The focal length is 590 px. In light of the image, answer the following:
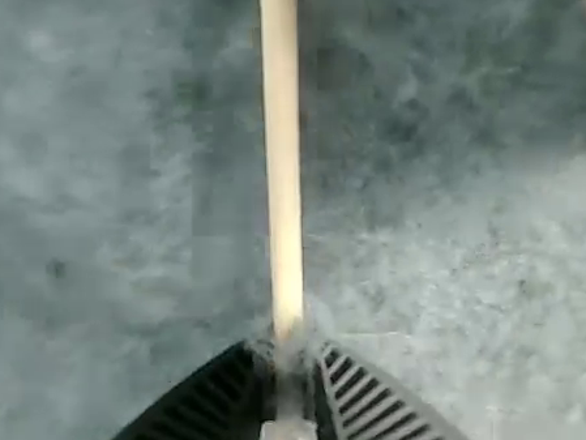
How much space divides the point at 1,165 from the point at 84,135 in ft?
0.063

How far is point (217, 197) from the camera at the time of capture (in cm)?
11.8

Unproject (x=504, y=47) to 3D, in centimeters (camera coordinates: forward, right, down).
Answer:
(10.2, 3.6, -3.0)

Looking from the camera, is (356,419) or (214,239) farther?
(214,239)

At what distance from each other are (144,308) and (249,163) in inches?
1.63

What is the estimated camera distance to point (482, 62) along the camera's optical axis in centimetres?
10.3

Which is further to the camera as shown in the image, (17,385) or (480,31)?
(17,385)

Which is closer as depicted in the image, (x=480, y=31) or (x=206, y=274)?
(x=480, y=31)

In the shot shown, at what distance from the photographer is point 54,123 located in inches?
4.62

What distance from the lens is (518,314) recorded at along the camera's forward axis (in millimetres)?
119

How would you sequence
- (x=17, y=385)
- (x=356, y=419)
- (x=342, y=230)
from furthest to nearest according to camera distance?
(x=17, y=385)
(x=342, y=230)
(x=356, y=419)

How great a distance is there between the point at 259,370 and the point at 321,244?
0.028 metres

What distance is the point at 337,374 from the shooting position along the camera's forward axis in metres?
0.111

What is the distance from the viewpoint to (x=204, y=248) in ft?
0.402

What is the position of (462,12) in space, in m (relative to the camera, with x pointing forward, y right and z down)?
(0.101, 0.029, -0.035)

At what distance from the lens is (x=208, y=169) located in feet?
0.382

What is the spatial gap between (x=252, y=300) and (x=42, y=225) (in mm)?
46

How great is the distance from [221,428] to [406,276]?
0.047 m

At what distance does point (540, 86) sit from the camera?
10.4 cm

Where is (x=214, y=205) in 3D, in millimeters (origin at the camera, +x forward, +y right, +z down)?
(119, -16, -3)

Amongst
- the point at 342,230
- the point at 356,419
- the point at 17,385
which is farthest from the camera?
the point at 17,385

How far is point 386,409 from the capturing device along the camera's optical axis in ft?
0.325

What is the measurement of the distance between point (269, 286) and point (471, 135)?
50mm
